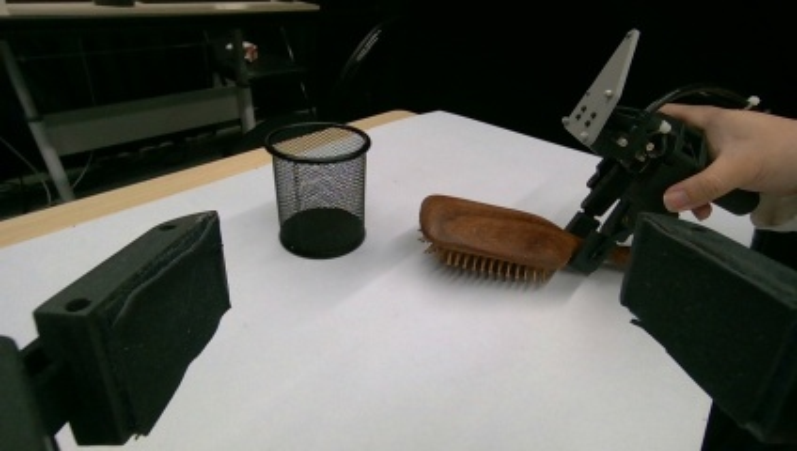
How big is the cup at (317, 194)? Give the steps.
Real size ≈ 12.8 cm
Edges: (317, 123), (317, 258)
Size in pixels = 258 − 123 = 135 px
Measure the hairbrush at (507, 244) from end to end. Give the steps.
Real size ≈ 12.6 cm
Edges: (422, 226), (569, 257)
Size in pixels = √((569 − 422)² + (257 − 226)²) = 150 px
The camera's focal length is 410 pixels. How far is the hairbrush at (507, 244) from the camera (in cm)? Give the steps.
Distance from the camera = focal length × real size ÷ size in pixels = 410 × 12.6 ÷ 150 = 34.4 cm
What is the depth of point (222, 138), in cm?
227.9
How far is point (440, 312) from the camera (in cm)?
32.2
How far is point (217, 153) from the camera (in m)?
2.122
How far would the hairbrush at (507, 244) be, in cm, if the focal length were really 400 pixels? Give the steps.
Distance from the camera = focal length × real size ÷ size in pixels = 400 × 12.6 ÷ 150 = 33.6 cm
